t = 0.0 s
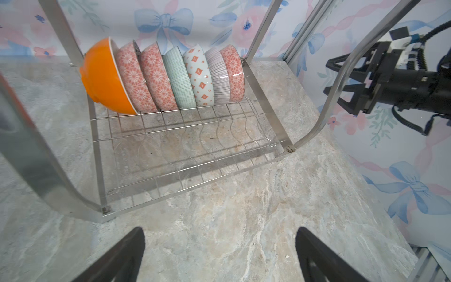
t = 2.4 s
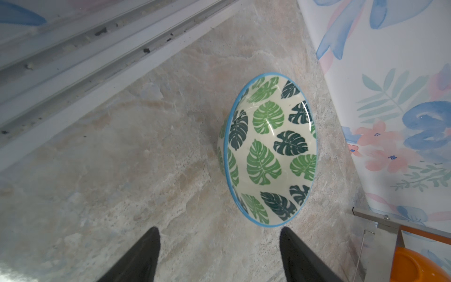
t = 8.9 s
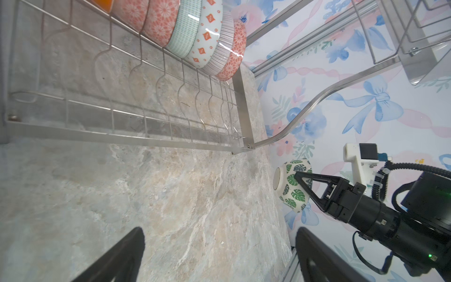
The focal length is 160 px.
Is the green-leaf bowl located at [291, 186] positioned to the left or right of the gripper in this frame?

right

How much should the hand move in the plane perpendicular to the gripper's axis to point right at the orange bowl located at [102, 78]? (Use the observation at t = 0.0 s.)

0.171 m to the left, 0.065 m up

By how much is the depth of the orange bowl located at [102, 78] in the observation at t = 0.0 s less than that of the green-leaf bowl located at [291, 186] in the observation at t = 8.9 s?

0.113 m

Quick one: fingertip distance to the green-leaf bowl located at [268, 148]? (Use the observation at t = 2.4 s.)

0.122 m

